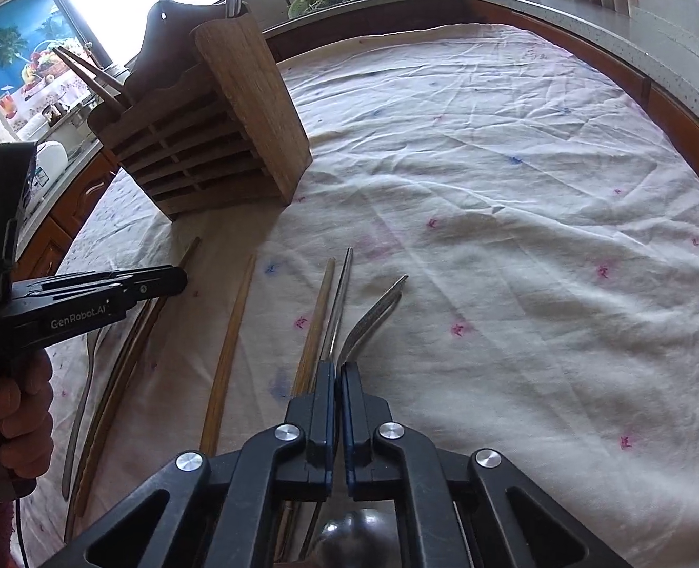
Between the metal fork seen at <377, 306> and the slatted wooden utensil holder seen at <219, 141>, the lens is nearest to the metal fork.
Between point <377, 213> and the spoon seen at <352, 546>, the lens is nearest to the spoon seen at <352, 546>.
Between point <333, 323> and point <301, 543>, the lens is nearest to point <301, 543>.
